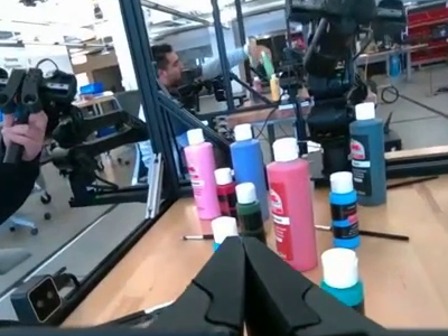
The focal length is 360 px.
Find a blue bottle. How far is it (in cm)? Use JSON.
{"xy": [248, 159], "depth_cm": 58.2}
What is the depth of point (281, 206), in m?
0.43
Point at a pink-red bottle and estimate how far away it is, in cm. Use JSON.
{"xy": [287, 171], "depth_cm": 41.2}
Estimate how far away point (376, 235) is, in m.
0.50
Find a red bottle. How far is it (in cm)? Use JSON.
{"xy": [223, 173], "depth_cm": 59.3}
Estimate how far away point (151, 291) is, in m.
0.47
